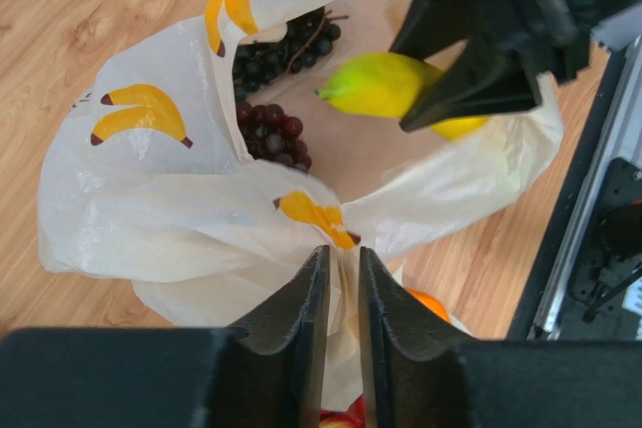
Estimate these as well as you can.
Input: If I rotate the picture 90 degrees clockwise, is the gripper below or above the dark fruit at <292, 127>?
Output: below
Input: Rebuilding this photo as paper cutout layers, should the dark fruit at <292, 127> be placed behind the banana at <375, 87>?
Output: yes
